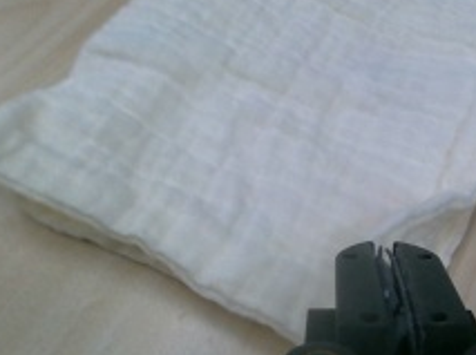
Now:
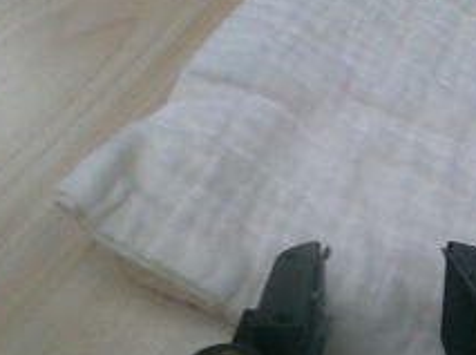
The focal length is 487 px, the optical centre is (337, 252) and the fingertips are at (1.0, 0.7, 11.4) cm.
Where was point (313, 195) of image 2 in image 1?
[194, 148]
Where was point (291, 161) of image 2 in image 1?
[175, 121]
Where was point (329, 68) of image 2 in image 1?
[212, 48]
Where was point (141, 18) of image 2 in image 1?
[56, 1]
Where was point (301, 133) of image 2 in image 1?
[185, 99]
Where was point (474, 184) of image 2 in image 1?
[334, 144]
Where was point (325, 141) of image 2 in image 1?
[205, 106]
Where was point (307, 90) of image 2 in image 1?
[190, 64]
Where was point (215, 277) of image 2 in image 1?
[99, 206]
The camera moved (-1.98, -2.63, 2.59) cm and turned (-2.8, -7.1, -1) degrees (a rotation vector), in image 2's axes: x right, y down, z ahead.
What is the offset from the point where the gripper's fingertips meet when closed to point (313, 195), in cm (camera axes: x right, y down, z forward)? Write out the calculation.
Match in image 1: (194, 148)
Lens distortion: small
With the camera's turn undone = (194, 148) rotated by (2.8, 7.1, 1) degrees = (258, 124)
Disparity in y = 124 − 195 = -71 px
Pixels from centre = 124 − 252 = -128 px
Depth = (focal length × move down − pixels from centre × move ahead) ÷ disparity = (487 × (-2.63) − (-128) × 2.59) ÷ (-71) = (-1280.81 − (-331.52)) ÷ (-71) = -949.29 ÷ (-71) = 13.4 cm
Right of the camera = (x − centre x) × depth ÷ focal length = (313 − 337) × 13.4 ÷ 487 = -0.7 cm
Down from the camera = (y − centre y) × depth ÷ focal length = (195 − 252) × 13.4 ÷ 487 = -1.6 cm
Offset = (right, down, depth) − fingertips = (-0.7, -1.6, 13.4) − (1.0, 0.7, 11.4) = (-1.7, -2.3, 2.0) cm
Between the fingers? no
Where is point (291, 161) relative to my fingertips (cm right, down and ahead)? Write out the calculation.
Match in image 1: (175, 121)
Lens distortion: small
With the camera's turn undone = (175, 121) rotated by (2.8, 7.1, 1) degrees = (240, 98)
Disparity in y = 98 − 161 = -63 px
Pixels from centre = 98 − 252 = -154 px
Depth = (focal length × move down − pixels from centre × move ahead) ÷ disparity = (487 × (-2.63) − (-154) × 2.59) ÷ (-63) = (-1280.81 − (-398.86)) ÷ (-63) = -881.95 ÷ (-63) = 14.0 cm
Right of the camera = (x − centre x) × depth ÷ focal length = (291 − 337) × 14.0 ÷ 487 = -1.3 cm
Down from the camera = (y − centre y) × depth ÷ focal length = (161 − 252) × 14.0 ÷ 487 = -2.6 cm
Offset = (right, down, depth) − fingertips = (-1.3, -2.6, 14.0) − (1.0, 0.7, 11.4) = (-2.3, -3.3, 2.6) cm
Between the fingers? no
